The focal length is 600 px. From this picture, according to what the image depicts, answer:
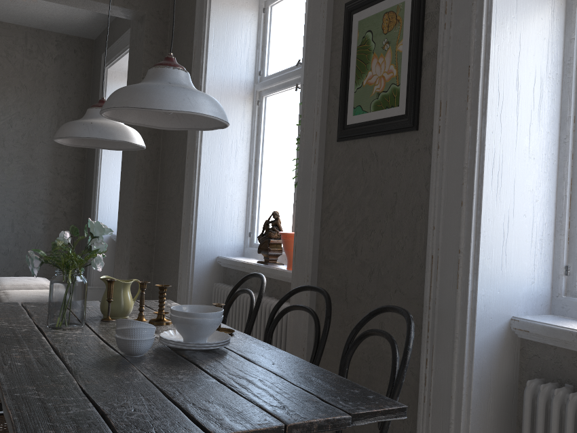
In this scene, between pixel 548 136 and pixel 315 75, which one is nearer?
pixel 548 136

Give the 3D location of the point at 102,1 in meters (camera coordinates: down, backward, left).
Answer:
(-1.66, -4.64, 1.43)

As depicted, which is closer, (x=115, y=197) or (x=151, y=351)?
(x=151, y=351)

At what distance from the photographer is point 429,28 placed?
2.18m

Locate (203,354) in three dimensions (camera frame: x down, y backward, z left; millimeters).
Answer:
(447, -1960, 276)

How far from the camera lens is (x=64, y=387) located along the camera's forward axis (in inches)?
59.9

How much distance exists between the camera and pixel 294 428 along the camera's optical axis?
1.35 meters

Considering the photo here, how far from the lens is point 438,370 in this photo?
6.60 ft

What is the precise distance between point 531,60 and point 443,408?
1201 millimetres

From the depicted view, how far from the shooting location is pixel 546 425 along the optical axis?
1838 millimetres

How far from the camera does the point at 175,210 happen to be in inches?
177

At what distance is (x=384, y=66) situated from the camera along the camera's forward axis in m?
2.39

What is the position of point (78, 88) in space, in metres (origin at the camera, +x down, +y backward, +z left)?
(-1.59, -7.48, 2.61)

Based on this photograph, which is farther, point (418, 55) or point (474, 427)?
point (418, 55)

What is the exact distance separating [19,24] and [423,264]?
6.65 meters

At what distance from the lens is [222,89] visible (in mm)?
4172

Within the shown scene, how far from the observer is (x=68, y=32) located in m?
7.31

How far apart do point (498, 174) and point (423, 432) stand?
91cm

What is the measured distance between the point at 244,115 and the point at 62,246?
222 cm

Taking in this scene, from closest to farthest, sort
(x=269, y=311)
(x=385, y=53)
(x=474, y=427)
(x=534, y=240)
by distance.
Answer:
(x=474, y=427) → (x=534, y=240) → (x=385, y=53) → (x=269, y=311)

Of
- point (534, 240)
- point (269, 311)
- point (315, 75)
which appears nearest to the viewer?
point (534, 240)

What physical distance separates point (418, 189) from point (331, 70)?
841mm

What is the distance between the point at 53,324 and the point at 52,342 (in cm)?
20
